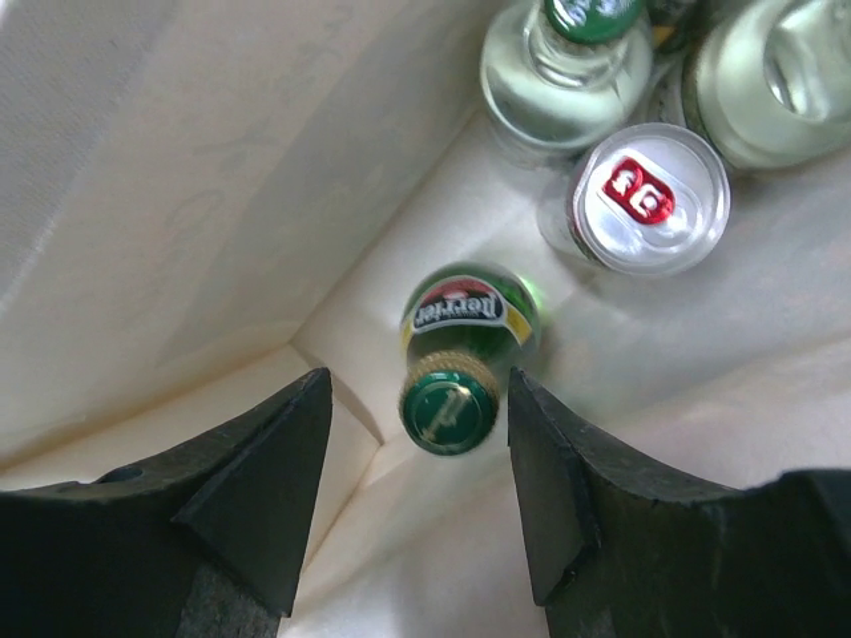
would 30 millimetres of forward travel leave the gripper short of the silver can @ (649,200) Answer: yes
Q: lateral offset of the silver can @ (649,200) from the end effector's fingertips. No need to be exact. Answer in a sentence. Answer: The lateral move that lines the hand up with the silver can @ (649,200) is 78 millimetres right.
